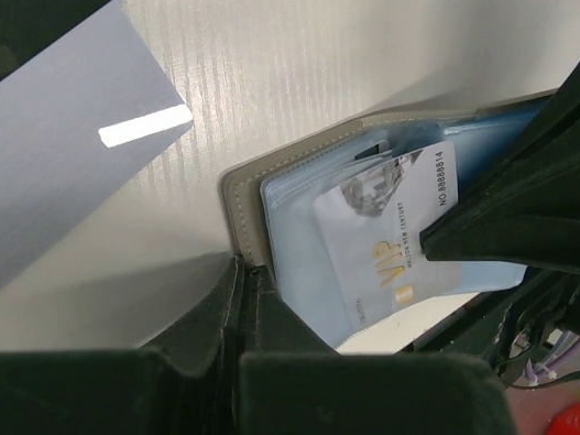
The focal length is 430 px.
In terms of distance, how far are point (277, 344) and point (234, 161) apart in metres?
0.070

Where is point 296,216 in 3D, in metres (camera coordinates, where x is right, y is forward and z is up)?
(0.002, 0.149, 0.000)

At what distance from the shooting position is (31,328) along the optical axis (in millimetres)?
114

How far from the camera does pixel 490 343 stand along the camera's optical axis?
0.341 m

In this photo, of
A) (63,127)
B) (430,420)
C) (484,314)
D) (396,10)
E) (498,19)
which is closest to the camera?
(430,420)

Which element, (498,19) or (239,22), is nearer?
(239,22)

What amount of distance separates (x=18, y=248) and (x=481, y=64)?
192 mm

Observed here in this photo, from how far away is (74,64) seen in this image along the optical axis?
0.097m

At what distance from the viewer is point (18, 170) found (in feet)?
0.320

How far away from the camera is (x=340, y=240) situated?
0.164 metres

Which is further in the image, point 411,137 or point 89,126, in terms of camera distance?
point 411,137

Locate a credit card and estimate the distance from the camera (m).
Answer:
(390, 227), 0.169 m

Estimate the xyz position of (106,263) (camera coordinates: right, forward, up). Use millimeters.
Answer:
(-53, 121, -13)

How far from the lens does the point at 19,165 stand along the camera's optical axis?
97 millimetres

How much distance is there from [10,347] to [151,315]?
40mm

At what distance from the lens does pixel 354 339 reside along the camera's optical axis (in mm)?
217

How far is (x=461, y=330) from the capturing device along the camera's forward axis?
30.5 cm

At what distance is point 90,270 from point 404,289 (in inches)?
5.08
